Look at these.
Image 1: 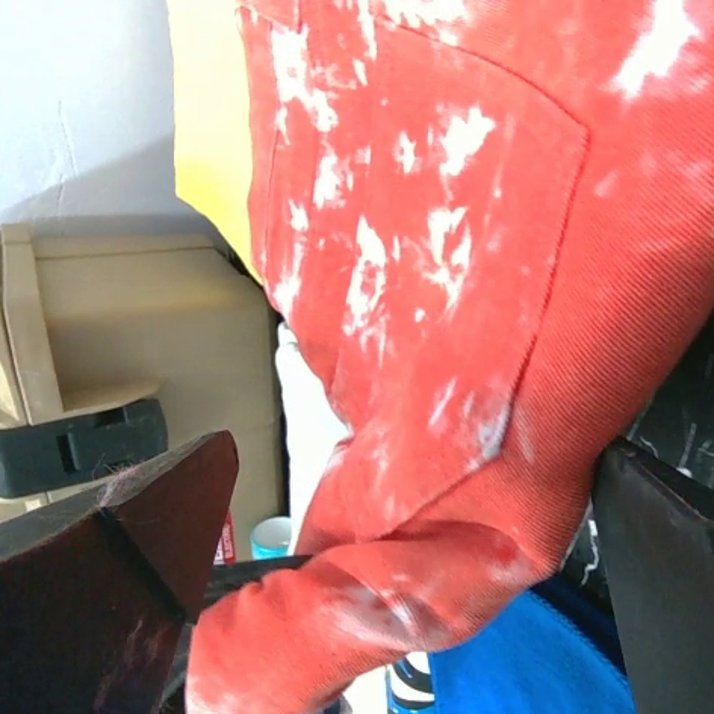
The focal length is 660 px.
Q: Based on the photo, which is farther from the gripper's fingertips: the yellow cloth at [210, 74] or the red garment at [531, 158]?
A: yellow cloth
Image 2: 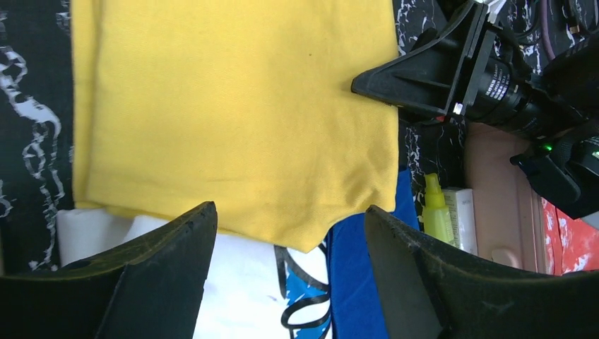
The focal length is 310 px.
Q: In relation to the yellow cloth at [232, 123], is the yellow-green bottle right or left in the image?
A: right
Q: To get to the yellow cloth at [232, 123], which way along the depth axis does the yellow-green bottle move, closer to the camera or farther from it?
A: closer
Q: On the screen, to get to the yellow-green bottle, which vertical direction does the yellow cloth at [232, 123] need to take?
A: down
